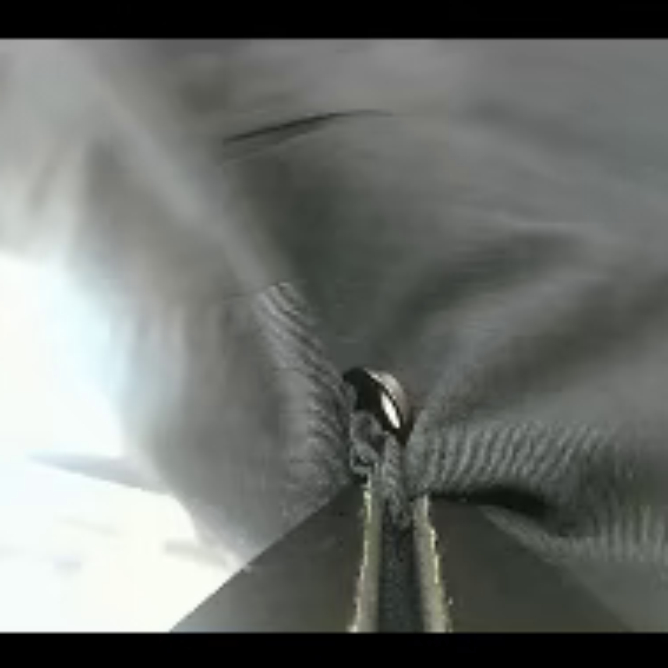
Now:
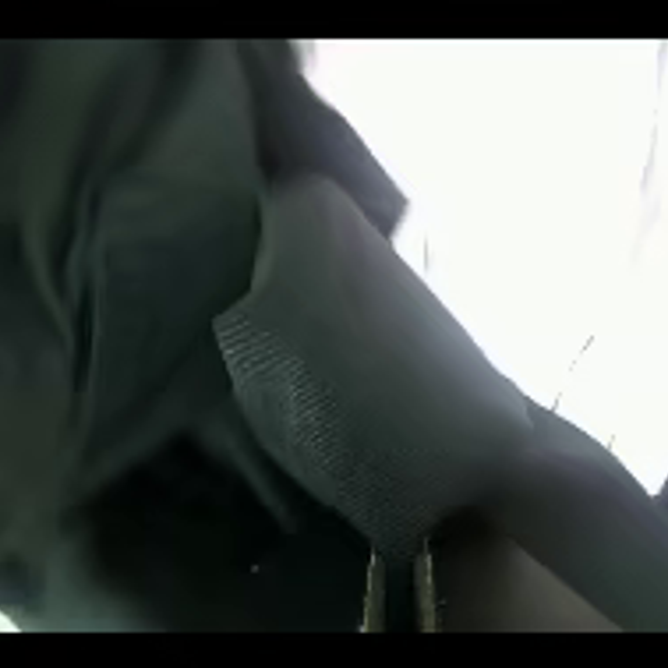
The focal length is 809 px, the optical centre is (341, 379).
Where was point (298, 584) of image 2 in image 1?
on the gripper
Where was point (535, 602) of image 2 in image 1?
on the gripper
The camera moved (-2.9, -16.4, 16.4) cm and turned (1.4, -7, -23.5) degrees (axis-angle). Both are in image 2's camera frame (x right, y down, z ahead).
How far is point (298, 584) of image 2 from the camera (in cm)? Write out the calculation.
In image 1: it moves with the camera, so can't triangulate
Estimated depth ~ 10.8 cm
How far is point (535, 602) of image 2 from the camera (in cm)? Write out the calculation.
In image 1: it moves with the camera, so can't triangulate
Estimated depth ~ 10.5 cm
